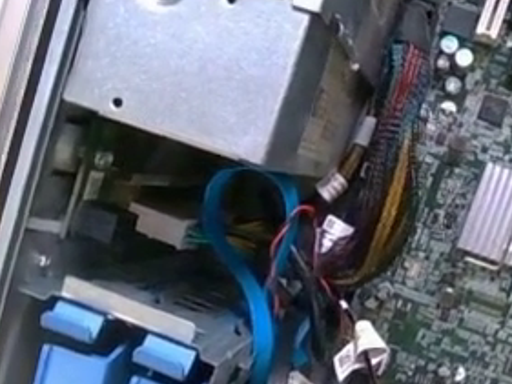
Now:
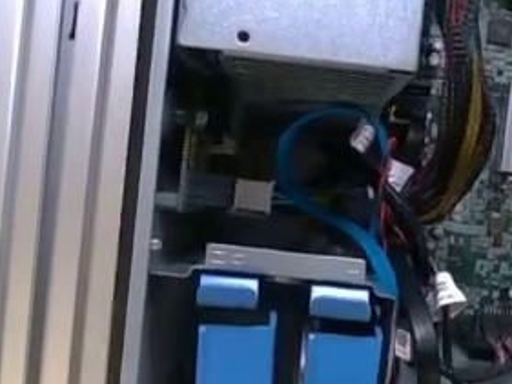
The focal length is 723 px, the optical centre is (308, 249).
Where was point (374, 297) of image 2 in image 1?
[198, 359]
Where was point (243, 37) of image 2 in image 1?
[117, 103]
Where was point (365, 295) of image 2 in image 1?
[188, 355]
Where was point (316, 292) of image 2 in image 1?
[147, 341]
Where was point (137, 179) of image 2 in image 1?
[2, 207]
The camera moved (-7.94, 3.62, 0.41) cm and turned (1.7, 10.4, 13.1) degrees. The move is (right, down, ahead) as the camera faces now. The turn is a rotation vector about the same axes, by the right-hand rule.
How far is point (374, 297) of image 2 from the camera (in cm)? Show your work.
In image 1: (198, 359)
Lens distortion: small
Without the rotation = (198, 359) rotated by (-1.7, -10.4, -13.1) degrees = (91, 425)
Shift in x = 91 − 374 = -283 px
Pixels from centre = 91 − 308 = -217 px
Depth = (focal length × move right − pixels from centre × move ahead) ÷ shift = (723 × (-7.94) − (-217) × 0.41) ÷ (-283) = (-5740.62 − (-88.97)) ÷ (-283) = -5651.65 ÷ (-283) = 20.0 cm
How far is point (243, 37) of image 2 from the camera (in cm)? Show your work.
In image 1: (117, 103)
Lens distortion: small
Without the rotation = (117, 103) rotated by (-1.7, -10.4, -13.1) degrees = (-58, 181)
Shift in x = -58 − 243 = -301 px
Pixels from centre = -58 − 308 = -366 px
Depth = (focal length × move right − pixels from centre × move ahead) ÷ shift = (723 × (-7.94) − (-366) × 0.41) ÷ (-301) = (-5740.62 − (-150.06)) ÷ (-301) = -5590.56 ÷ (-301) = 18.6 cm
